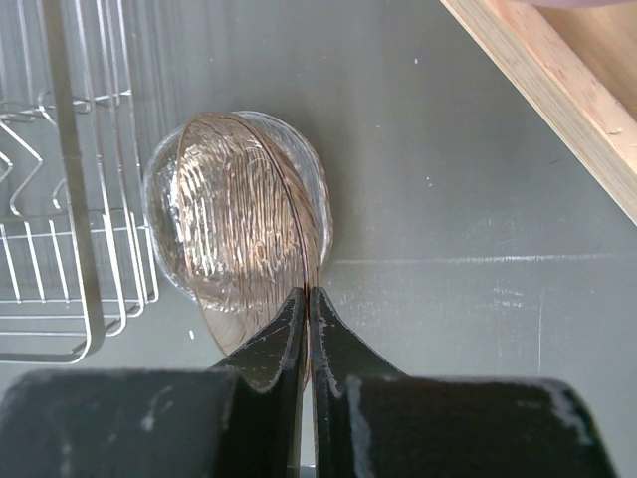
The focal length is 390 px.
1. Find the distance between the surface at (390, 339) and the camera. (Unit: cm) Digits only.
30.8
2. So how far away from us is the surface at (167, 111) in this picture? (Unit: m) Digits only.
0.331
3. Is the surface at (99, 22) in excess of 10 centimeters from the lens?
yes
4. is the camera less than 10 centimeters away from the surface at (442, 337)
no
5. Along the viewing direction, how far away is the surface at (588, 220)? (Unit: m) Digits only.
0.261
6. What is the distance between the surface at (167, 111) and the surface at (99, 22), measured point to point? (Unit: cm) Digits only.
10.3
